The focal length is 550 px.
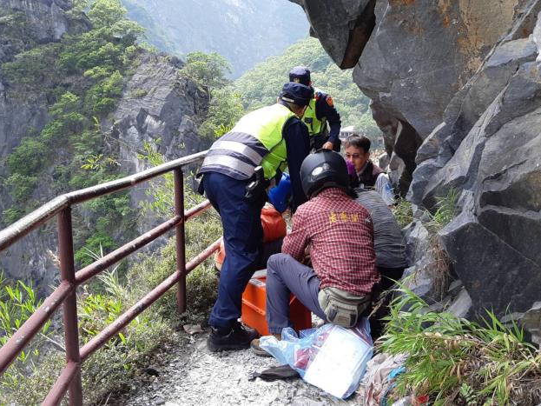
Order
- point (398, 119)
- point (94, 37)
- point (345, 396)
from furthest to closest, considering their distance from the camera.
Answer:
point (94, 37) → point (398, 119) → point (345, 396)

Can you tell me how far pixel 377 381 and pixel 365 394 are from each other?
12cm

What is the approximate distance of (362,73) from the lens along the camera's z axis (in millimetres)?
5335

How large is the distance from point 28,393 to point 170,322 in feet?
3.63

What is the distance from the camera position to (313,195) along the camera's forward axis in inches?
131

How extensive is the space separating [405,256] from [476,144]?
2.96ft

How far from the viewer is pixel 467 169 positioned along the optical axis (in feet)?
10.6

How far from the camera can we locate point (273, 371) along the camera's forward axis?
10.1 ft

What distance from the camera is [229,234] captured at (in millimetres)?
3432

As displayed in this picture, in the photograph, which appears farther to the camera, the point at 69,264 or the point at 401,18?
the point at 401,18

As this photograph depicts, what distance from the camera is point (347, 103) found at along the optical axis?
54.7 m

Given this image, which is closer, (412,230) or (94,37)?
(412,230)

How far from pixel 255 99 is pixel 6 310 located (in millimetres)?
62270

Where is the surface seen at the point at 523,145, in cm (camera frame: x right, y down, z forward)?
(123, -28, 267)

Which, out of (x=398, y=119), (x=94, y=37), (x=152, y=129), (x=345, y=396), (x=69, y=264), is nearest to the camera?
(x=69, y=264)

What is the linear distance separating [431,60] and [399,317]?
271 centimetres

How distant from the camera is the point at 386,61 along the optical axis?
16.4 ft

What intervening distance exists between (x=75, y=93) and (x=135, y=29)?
5.88m

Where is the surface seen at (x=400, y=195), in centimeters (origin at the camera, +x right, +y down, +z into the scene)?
(145, -9, 611)

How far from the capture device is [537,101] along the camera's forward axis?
9.09ft

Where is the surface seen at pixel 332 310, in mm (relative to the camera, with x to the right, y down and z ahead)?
(333, 581, 2975)

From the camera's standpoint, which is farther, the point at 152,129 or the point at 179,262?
the point at 152,129

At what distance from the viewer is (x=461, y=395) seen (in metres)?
2.31
